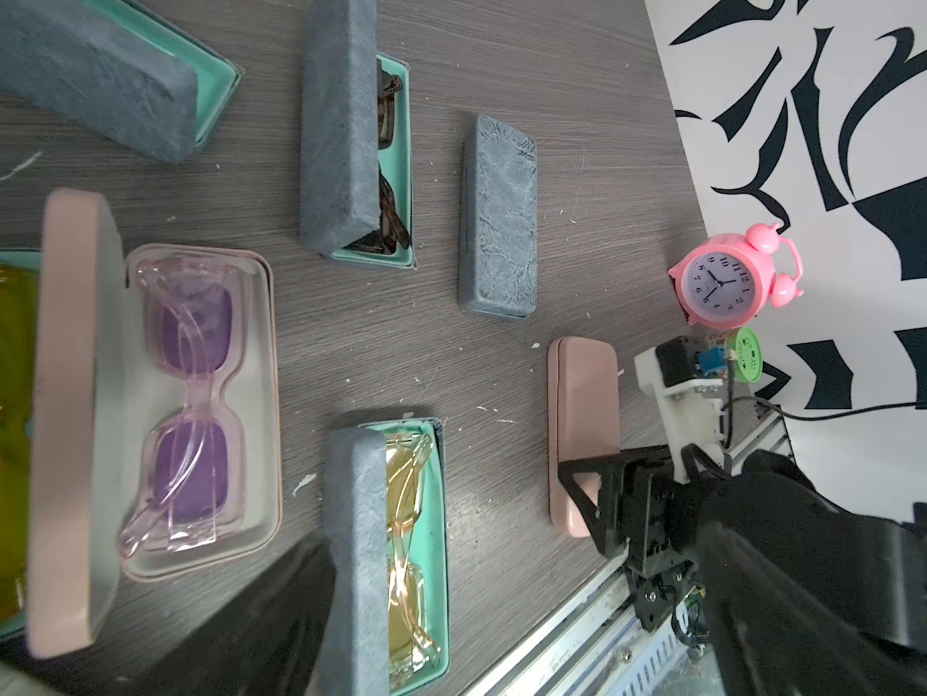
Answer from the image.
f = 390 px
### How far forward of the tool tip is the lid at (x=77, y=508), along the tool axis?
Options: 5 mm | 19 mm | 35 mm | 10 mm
35 mm

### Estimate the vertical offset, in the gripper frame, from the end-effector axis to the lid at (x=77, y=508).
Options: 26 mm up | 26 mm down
26 mm down

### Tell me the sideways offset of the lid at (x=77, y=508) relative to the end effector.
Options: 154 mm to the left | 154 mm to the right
154 mm to the left

